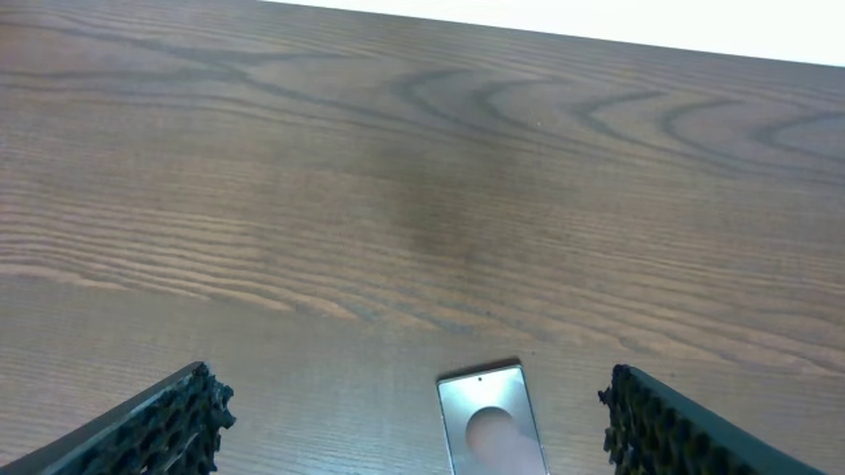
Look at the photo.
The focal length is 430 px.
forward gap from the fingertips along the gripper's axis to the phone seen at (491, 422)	18.6 centimetres
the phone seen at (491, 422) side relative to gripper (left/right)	right
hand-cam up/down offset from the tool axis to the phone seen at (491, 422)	down: 22.8 centimetres
